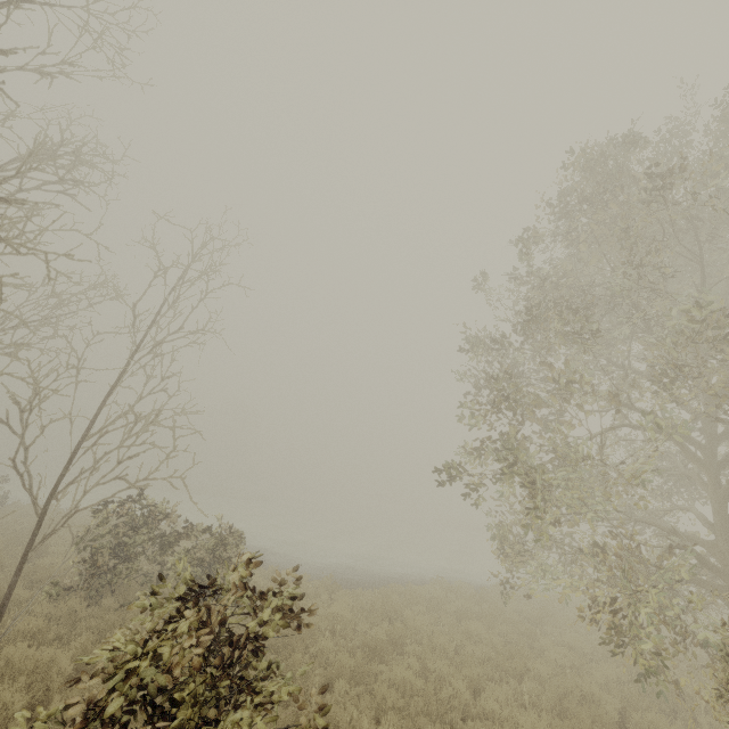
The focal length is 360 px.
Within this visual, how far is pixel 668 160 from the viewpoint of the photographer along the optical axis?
8875mm

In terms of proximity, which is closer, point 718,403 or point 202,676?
point 202,676

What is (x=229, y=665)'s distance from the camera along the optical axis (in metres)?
3.26

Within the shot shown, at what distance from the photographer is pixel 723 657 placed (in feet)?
13.9

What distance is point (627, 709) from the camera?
7.44m

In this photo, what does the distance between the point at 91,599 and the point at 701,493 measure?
58.3ft

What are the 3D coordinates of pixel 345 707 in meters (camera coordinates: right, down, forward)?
(-0.32, 5.83, 6.19)

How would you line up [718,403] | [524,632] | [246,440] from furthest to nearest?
[246,440], [524,632], [718,403]

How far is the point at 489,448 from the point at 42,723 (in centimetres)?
831

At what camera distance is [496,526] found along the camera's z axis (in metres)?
11.1

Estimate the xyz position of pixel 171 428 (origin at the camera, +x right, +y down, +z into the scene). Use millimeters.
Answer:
(-4180, 1393, 7891)

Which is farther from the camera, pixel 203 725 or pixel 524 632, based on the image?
pixel 524 632

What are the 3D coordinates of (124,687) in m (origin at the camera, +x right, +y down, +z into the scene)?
(-1.84, 2.48, 2.80)

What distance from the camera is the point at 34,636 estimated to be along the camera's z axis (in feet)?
24.1

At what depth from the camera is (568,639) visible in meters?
10.7

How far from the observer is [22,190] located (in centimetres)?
695

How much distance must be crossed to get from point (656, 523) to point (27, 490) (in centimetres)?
1459

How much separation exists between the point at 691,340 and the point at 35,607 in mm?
14670

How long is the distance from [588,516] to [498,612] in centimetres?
769

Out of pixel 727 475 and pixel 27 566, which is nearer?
pixel 727 475

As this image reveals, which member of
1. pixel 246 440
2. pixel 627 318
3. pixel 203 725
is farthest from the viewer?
pixel 246 440

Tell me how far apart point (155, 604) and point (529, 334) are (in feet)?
31.6
